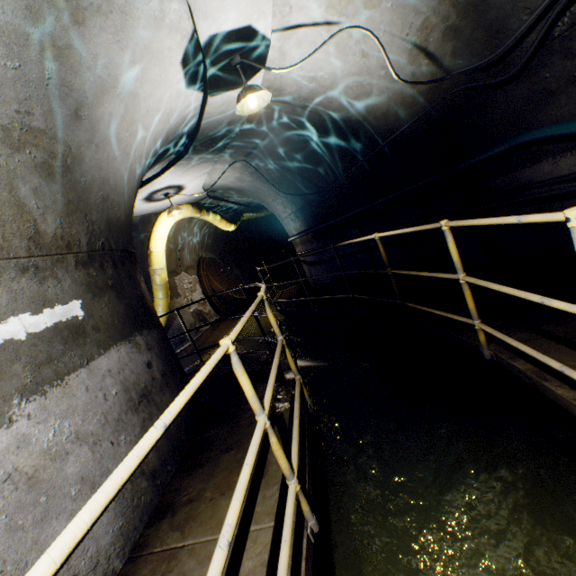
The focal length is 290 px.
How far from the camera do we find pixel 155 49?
269 cm

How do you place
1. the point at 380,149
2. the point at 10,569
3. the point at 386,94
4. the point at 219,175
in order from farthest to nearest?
the point at 219,175
the point at 380,149
the point at 386,94
the point at 10,569

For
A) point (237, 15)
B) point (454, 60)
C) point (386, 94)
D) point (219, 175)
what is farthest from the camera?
point (219, 175)

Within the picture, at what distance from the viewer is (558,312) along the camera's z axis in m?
2.73

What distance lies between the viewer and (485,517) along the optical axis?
7.52 ft

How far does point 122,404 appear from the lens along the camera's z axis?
2523 millimetres

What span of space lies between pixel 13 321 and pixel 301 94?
4.58 m

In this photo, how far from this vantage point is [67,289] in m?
2.37

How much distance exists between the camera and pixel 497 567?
1986 mm

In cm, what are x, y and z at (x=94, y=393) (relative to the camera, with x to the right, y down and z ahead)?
(-154, 84, 230)

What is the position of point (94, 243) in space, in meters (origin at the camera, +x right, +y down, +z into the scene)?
(-1.85, -0.43, 2.75)

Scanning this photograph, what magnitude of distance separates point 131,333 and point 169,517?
165cm

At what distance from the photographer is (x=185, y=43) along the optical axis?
2898mm

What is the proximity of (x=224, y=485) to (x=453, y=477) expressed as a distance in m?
2.09

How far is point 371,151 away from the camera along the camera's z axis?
5.00m

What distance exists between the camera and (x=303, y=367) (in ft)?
20.3

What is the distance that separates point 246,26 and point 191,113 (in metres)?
1.55

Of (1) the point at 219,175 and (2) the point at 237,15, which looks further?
(1) the point at 219,175

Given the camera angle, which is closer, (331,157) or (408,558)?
(408,558)

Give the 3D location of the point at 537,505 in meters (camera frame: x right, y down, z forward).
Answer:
(1.93, 1.68, 2.22)

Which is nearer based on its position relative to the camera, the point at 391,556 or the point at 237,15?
the point at 391,556

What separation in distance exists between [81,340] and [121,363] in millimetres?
453

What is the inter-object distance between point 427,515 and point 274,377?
6.07ft
